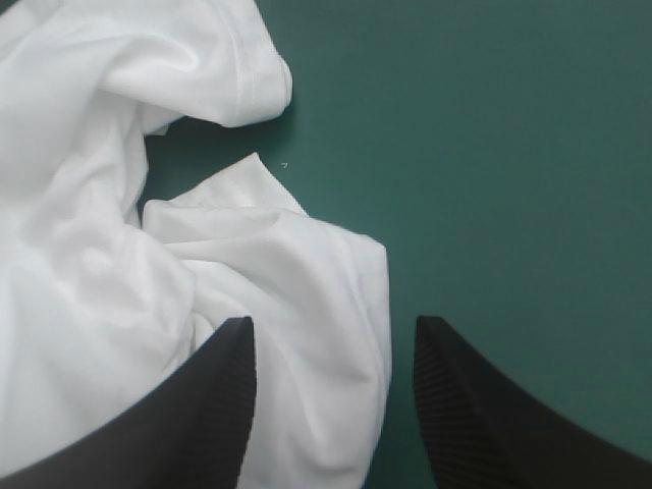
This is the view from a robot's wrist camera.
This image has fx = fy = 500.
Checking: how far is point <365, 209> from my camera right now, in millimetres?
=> The depth of point <365, 209> is 203mm.
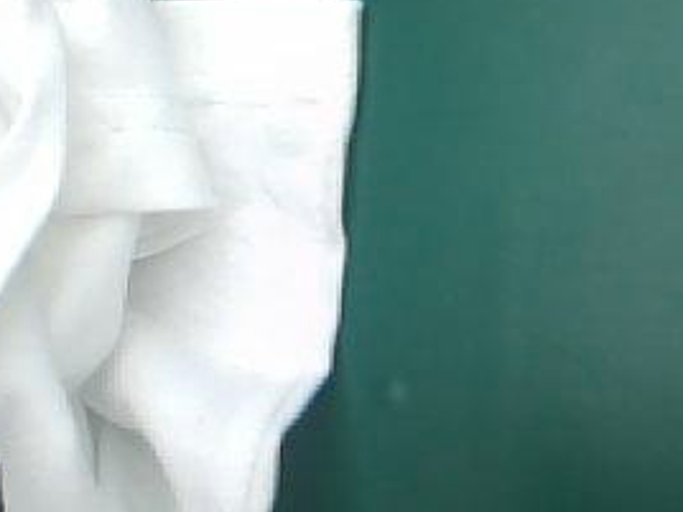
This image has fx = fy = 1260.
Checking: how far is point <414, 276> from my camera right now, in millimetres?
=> The depth of point <414, 276> is 231mm.
